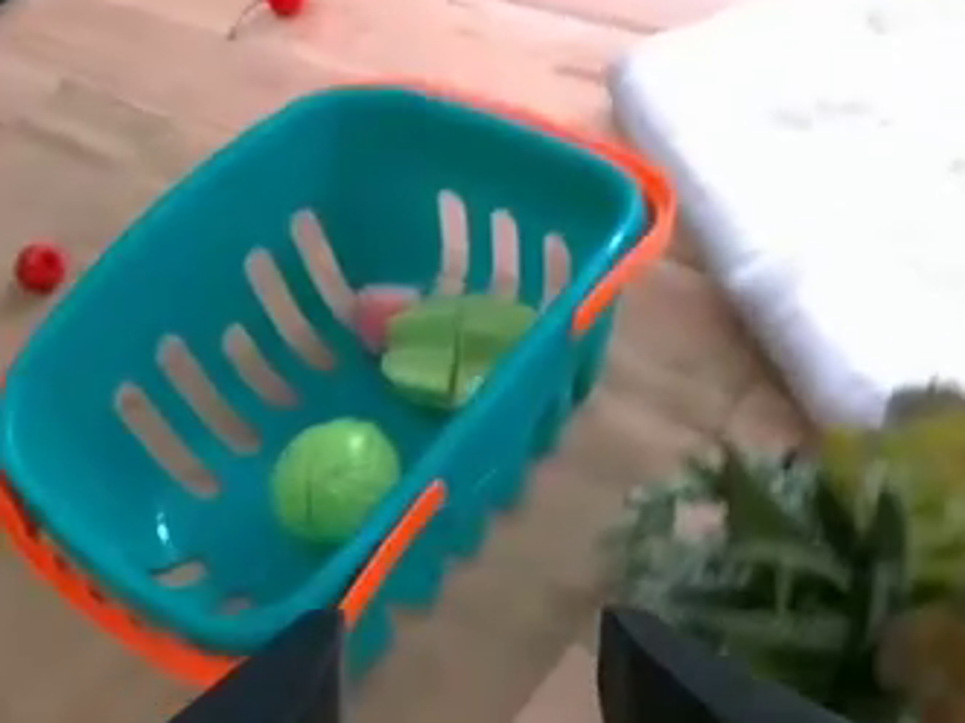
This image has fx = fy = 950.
Operator: Is the spiky plant rightward of where the gripper currently is?
Robot: Yes
Operator: Is the cherry at pixel <39, 260> rightward of where the gripper currently is?
Robot: No
Operator: In the direction the gripper is pointing, how far off is the cherry at pixel <39, 260>? Report lengths in mm.
Robot: 402
